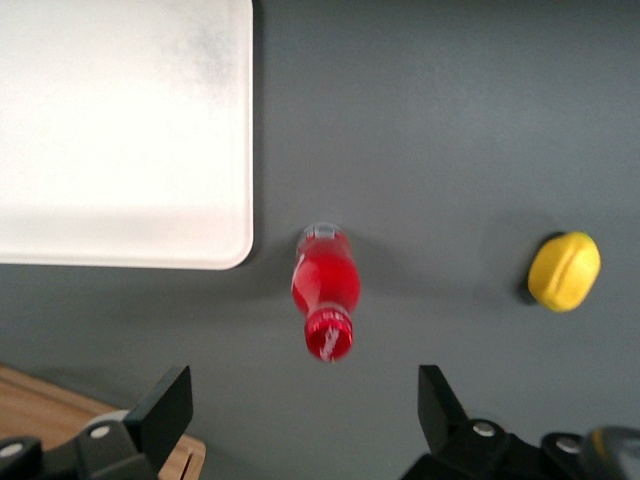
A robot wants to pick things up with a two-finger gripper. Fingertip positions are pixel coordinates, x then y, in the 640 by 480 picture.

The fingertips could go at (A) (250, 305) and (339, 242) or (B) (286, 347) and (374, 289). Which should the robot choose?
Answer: B

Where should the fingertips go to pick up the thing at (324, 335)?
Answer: [[290, 298], [365, 326]]

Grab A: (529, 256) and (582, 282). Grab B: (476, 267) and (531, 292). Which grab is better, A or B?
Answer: A

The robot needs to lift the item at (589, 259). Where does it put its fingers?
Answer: [[531, 302], [589, 232]]

